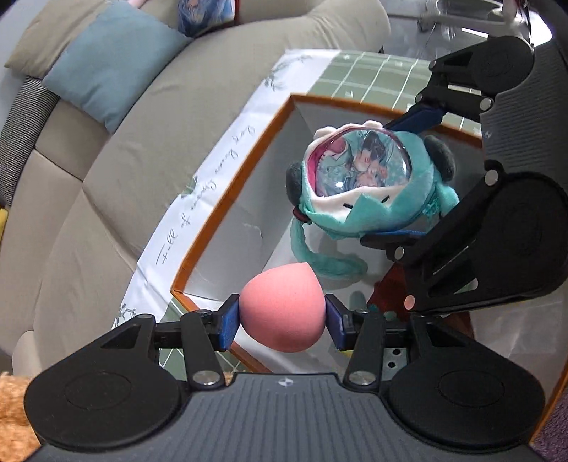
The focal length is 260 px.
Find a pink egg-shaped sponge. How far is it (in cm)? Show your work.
Position in the image: (283, 302)
Edge pixels: (240, 321), (324, 300)
Size in pixels = sqrt((324 - 240)^2 + (321 - 300)^2) = 87 px
True size: about 4.3 cm
Depth = focal length * true size / size in pixels = 260 * 4.3 / 87 = 12.9 cm
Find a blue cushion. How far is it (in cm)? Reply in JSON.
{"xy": [105, 69], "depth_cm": 57.8}
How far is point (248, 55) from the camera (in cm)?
49.9
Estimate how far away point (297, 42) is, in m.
0.487
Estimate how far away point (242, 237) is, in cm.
24.8
